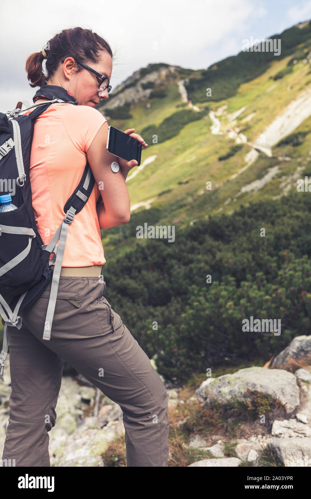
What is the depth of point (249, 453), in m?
3.324
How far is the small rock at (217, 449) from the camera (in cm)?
345.7
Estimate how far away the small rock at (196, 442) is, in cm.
382.8
